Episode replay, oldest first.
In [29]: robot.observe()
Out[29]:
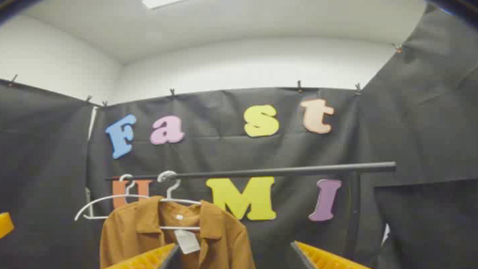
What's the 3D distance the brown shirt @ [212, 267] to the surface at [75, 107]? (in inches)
A string stretched from the brown shirt @ [212, 267] to the surface at [75, 107] would measure 53.5 inches.
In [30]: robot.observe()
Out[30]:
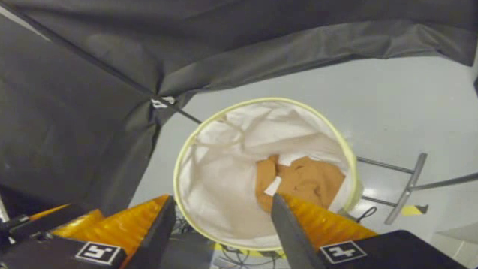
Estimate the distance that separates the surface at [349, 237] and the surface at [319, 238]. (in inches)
As the crow flies, the surface at [349, 237] to the surface at [319, 238] is 0.7 inches.
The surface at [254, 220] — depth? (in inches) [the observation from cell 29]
The camera is separated from the surface at [254, 220] by 36.5 inches.
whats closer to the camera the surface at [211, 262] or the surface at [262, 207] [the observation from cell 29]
Depth-wise, of the surface at [211, 262] and the surface at [262, 207], the nearer is the surface at [211, 262].
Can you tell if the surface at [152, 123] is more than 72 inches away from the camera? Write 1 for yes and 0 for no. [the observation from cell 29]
0
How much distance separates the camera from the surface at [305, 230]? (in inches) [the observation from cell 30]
The surface at [305, 230] has a depth from the camera of 4.2 inches.
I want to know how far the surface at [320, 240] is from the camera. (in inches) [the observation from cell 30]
The image puts the surface at [320, 240] at a depth of 3.7 inches.
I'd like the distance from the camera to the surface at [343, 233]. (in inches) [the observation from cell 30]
As far as I can tell, the surface at [343, 233] is 3.8 inches from the camera.
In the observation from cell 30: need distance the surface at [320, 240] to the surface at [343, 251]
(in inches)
Straight-line distance, the surface at [320, 240] to the surface at [343, 251]: 0.8 inches.
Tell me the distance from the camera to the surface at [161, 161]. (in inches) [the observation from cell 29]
The image puts the surface at [161, 161] at a depth of 42.6 inches.
